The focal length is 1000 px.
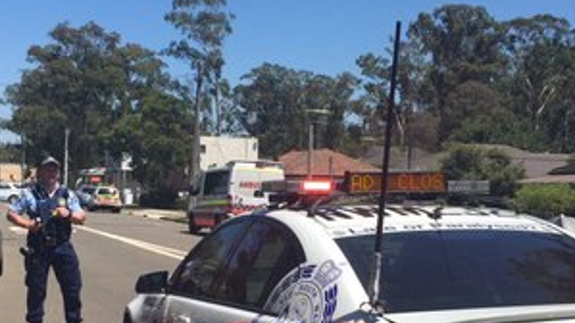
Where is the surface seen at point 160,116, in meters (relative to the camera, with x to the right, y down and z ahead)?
(-9.16, -3.28, 72.46)

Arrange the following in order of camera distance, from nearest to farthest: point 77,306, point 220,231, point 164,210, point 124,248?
point 220,231 < point 77,306 < point 124,248 < point 164,210

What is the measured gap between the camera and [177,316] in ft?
18.7

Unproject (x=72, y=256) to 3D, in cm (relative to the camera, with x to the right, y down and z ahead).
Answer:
(-209, 92, 982)

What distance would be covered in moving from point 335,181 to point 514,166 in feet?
149

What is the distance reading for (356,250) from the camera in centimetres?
428

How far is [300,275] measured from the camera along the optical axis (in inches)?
172

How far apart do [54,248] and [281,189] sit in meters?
4.57

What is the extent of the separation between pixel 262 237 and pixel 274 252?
0.90ft

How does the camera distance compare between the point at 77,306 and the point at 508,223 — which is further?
the point at 77,306

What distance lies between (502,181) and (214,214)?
1625 centimetres

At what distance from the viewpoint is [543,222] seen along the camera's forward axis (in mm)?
4974

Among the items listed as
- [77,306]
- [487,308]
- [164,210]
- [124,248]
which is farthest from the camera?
[164,210]

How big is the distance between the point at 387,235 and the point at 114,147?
72084mm

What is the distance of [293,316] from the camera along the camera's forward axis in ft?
14.0

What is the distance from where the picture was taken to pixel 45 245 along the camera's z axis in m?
9.79

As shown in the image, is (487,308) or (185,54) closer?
(487,308)

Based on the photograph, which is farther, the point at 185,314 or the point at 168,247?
the point at 168,247

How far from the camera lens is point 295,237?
15.1 ft

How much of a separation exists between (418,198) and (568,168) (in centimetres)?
3132

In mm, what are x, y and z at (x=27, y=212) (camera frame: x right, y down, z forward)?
(-2518, 491, 9824)

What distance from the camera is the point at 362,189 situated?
5458 mm

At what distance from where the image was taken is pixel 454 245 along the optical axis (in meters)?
4.42
